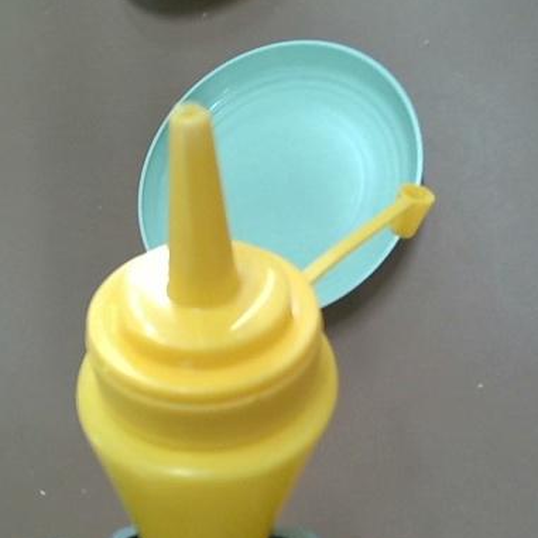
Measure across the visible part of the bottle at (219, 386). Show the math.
Real span ≈ 4.1 cm
Opposite edges: (87, 330), (322, 430)
Span in pixels = √((322 - 87)² + (430 - 330)²) = 255 px
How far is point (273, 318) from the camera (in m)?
0.083
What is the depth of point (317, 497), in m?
0.331
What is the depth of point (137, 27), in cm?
47.1
